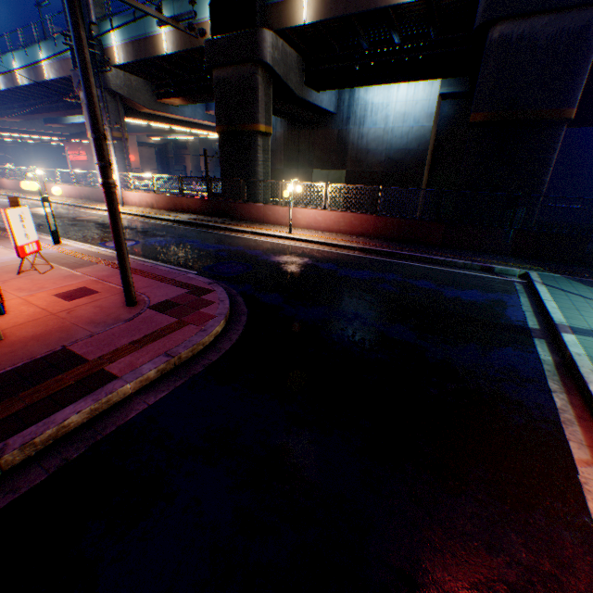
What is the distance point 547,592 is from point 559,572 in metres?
0.24

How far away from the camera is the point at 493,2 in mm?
10445

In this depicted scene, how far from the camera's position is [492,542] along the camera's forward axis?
2.59m

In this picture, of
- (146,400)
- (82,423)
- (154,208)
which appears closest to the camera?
(82,423)

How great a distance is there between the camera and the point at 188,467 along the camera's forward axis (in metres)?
3.14

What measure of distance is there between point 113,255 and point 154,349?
6.61 meters

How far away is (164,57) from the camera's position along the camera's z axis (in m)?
20.0

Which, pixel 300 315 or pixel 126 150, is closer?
pixel 300 315

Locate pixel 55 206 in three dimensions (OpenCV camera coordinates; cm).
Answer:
(-1815, -679, 2230)

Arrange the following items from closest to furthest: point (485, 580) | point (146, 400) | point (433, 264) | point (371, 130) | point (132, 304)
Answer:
point (485, 580) → point (146, 400) → point (132, 304) → point (433, 264) → point (371, 130)

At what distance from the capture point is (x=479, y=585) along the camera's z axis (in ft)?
7.59

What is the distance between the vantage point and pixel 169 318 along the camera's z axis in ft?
19.0

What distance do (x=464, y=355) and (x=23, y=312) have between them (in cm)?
842

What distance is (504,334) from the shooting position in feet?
20.0

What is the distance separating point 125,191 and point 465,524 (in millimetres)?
25931

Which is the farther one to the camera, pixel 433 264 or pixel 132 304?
pixel 433 264

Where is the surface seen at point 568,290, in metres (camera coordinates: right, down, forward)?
(7.39, -0.16, 8.05)

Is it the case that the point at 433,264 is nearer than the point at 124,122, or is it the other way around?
the point at 433,264

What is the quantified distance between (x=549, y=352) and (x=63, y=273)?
11333mm

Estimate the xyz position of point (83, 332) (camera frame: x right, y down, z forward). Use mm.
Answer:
(-3740, 627, 5215)

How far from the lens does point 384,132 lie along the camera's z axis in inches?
863

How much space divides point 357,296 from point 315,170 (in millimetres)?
20740

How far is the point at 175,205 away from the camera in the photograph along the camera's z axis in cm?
1939
